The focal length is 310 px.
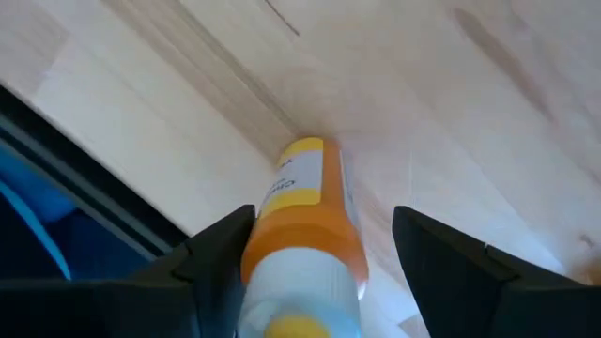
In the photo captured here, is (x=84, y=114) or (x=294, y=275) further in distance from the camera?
(x=84, y=114)

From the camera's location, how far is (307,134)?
147mm

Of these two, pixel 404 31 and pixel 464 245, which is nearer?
pixel 464 245

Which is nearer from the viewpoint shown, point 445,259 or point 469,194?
point 445,259

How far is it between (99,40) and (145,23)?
0.025m

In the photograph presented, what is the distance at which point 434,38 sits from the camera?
0.126 meters

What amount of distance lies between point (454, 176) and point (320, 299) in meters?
0.115

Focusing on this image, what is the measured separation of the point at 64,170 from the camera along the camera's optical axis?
16.0cm

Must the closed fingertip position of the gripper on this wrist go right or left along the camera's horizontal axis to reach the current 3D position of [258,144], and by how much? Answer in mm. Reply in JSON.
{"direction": "left", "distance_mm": 30}

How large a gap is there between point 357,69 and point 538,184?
105 millimetres

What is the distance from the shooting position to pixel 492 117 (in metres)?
0.136

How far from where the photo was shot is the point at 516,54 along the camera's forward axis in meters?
0.126

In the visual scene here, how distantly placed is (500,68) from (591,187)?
7.7cm

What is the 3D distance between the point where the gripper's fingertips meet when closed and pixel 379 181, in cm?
5.5

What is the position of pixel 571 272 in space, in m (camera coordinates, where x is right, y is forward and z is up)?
(0.148, 0.164, -0.057)

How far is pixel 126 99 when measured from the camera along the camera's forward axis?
0.148 metres

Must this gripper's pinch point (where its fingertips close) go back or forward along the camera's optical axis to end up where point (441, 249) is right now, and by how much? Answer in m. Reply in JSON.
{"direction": "back", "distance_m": 0.033}

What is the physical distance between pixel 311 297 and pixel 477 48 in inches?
4.85

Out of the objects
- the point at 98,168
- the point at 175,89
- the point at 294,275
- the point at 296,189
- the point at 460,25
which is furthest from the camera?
the point at 98,168

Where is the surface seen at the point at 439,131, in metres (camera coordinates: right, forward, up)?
(0.066, 0.141, 0.017)

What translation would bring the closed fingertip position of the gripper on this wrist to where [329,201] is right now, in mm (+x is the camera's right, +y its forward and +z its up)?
(-2, -22, 9)

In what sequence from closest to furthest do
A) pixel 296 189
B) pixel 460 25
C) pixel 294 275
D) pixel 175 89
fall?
pixel 294 275 < pixel 296 189 < pixel 460 25 < pixel 175 89

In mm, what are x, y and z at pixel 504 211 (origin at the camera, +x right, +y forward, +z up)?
(105, 153, -22)

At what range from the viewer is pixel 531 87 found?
0.427 ft

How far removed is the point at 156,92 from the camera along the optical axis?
145 millimetres

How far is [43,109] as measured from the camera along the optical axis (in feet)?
0.505

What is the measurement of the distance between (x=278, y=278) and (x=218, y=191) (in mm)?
106
